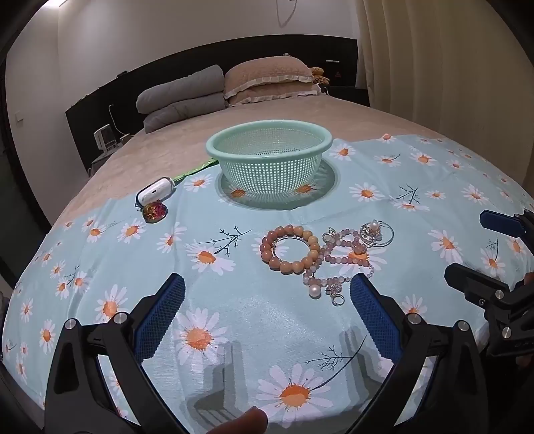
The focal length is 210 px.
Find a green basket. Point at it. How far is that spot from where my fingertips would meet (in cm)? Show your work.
Where the fingertips would meet: pixel (266, 271), depth ≈ 13.1 cm
Green basket: pixel (266, 157), depth ≈ 24.6 cm
Forward = object depth − fingertip depth = 24.6 − 13.1 = 11.5 cm
Right of the fingertips ≈ -0.1 cm
Down from the fingertips ≈ -10.9 cm
Total distance = √(forward² + right² + down²) = √(11.5² + (-0.1)² + (-10.9)²) = 15.8 cm
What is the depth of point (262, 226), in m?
0.27
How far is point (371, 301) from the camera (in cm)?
8.4
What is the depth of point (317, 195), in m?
0.31
